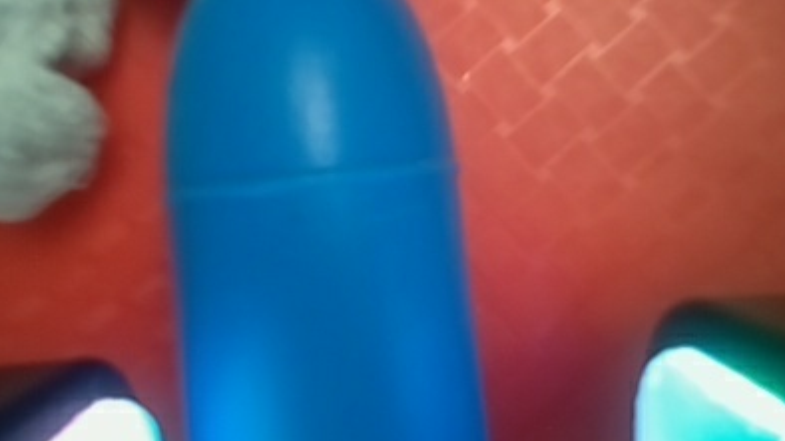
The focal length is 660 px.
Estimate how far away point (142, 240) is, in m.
0.10
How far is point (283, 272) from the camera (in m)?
0.06
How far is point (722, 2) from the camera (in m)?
0.09
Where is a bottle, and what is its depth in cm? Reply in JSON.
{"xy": [333, 396], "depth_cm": 6.3}
